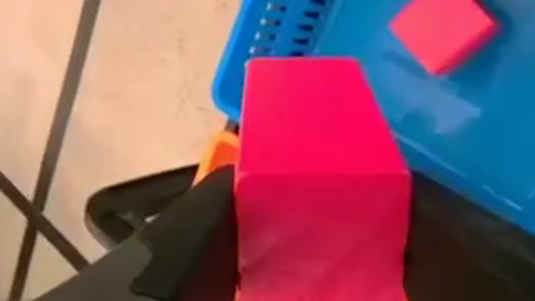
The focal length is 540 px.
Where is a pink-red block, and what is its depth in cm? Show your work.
Position in the image: (321, 181)
Opposite edges: (236, 183), (410, 183)
Apparent size = 410 - 236 = 174 px
Physical size ≈ 2.9 cm
Depth = focal length · physical size / apparent size = 540 · 2.9 / 174 = 9.0 cm
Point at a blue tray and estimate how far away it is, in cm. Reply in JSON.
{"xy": [522, 129], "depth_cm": 22.4}
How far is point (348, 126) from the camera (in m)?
0.10
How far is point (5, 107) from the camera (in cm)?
194.0
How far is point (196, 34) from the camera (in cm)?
141.7
